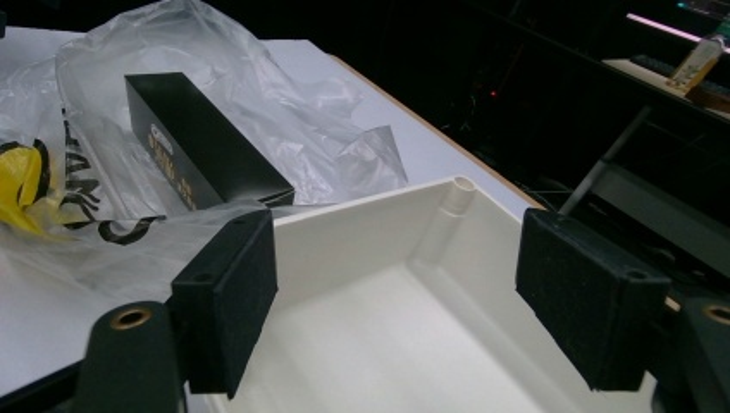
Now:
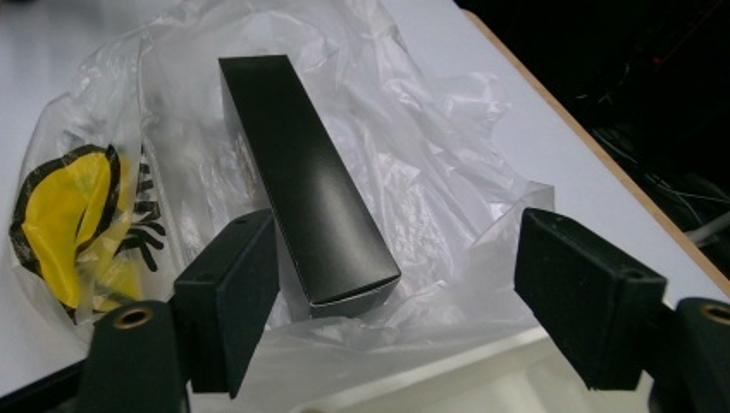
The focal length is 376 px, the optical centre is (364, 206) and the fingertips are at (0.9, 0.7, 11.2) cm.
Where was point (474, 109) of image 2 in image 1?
[337, 103]
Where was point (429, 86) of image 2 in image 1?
[300, 90]
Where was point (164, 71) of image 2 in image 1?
[79, 84]
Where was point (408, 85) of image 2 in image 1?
[285, 92]
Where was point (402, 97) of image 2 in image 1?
[281, 100]
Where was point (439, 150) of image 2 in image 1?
[315, 128]
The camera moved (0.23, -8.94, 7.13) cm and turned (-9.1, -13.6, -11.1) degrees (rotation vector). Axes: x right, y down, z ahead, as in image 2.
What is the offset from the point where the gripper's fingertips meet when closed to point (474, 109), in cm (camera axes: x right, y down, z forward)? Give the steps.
In image 1: (337, 103)
Lens distortion: small
With the camera's turn undone = (337, 103) rotated by (9.1, 13.6, 11.1) degrees = (456, 38)
Shift in y = 38 − 109 = -71 px
Pixels from centre = 38 − 206 = -168 px
Depth = (focal length × move down − pixels from centre × move ahead) / shift = (376 × (-8.94) − (-168) × 7.13) / (-71) = (-3361.44 − (-1197.84)) / (-71) = -2163.6 / (-71) = 30.5 cm
Right of the camera = (x − centre x) × depth / focal length = (474 − 364) × 30.5 / 376 = 8.9 cm
Down from the camera = (y − centre y) × depth / focal length = (109 − 206) × 30.5 / 376 = -7.9 cm
From the fingertips = (right, down, depth) − fingertips = (8.9, -7.9, 30.5) − (0.9, 0.7, 11.2) = (8.0, -8.6, 19.3) cm
Between the fingers? no
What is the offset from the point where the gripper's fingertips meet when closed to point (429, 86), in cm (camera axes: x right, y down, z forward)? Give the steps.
In image 1: (300, 90)
Lens distortion: small
With the camera's turn undone = (300, 90) rotated by (9.1, 13.6, 11.1) degrees = (419, 19)
Shift in y = 19 − 86 = -67 px
Pixels from centre = 19 − 206 = -187 px
Depth = (focal length × move down − pixels from centre × move ahead) / shift = (376 × (-8.94) − (-187) × 7.13) / (-67) = (-3361.44 − (-1333.31)) / (-67) = -2028.13 / (-67) = 30.3 cm
Right of the camera = (x − centre x) × depth / focal length = (429 − 364) × 30.3 / 376 = 5.2 cm
Down from the camera = (y − centre y) × depth / focal length = (86 − 206) × 30.3 / 376 = -9.7 cm
From the fingertips = (right, down, depth) − fingertips = (5.2, -9.7, 30.3) − (0.9, 0.7, 11.2) = (4.3, -10.4, 19.1) cm
Between the fingers? no
